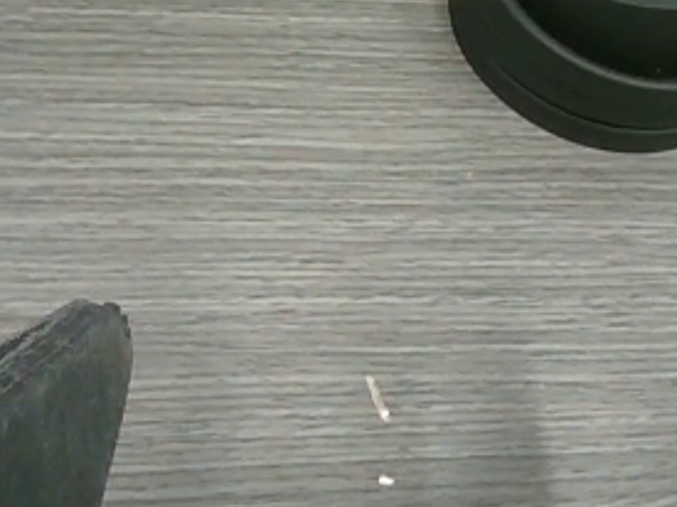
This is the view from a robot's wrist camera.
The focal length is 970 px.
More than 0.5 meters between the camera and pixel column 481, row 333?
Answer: No.
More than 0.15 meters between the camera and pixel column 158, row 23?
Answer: Yes.
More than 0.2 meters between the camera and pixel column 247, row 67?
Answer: Yes.
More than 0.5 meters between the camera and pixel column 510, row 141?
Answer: No.
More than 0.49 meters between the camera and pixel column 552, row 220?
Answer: No.
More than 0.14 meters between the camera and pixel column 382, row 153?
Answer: Yes.
